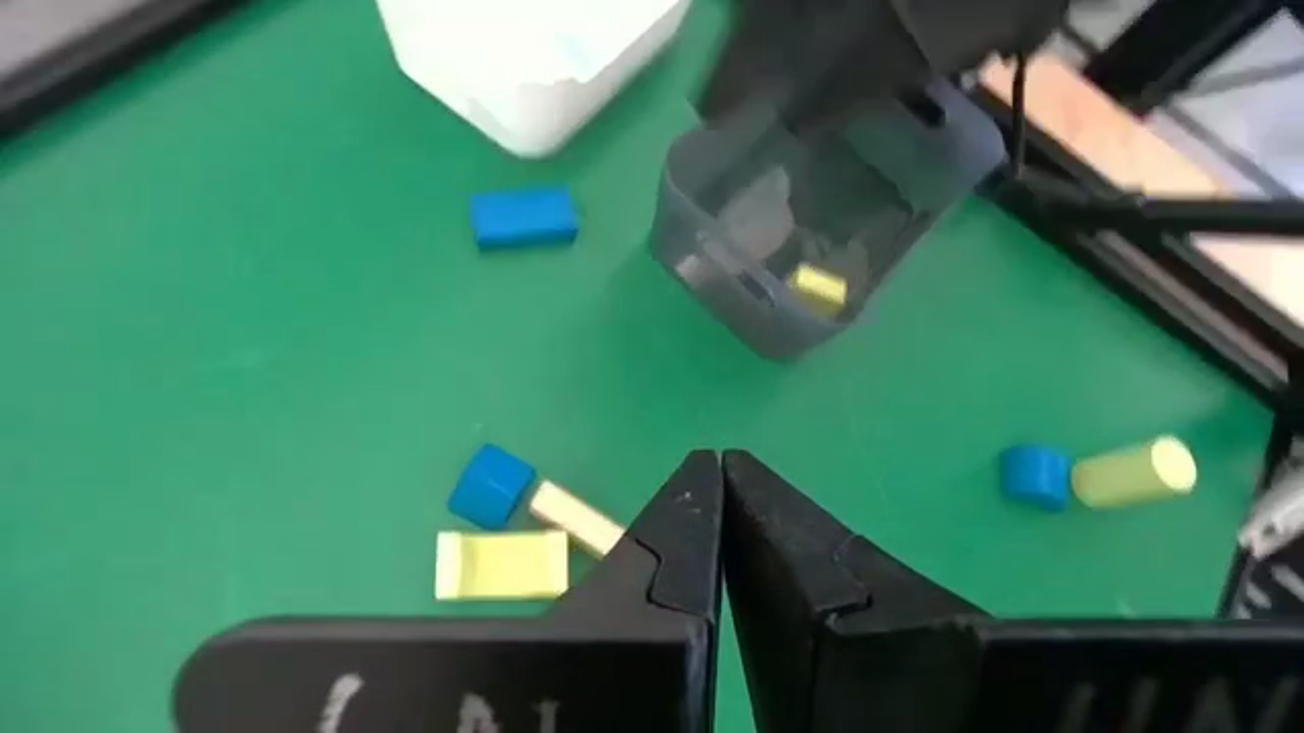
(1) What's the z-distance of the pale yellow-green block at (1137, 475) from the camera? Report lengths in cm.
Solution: Somewhere near 37.7 cm.
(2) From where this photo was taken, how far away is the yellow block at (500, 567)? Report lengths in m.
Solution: Approximately 0.324 m.
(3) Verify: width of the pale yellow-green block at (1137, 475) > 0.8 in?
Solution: yes
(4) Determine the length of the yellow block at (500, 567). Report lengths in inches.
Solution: Around 2.4 in, longest side.
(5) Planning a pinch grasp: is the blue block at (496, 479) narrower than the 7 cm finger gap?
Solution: yes
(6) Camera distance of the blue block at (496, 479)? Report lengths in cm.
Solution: 33.5 cm from the camera.
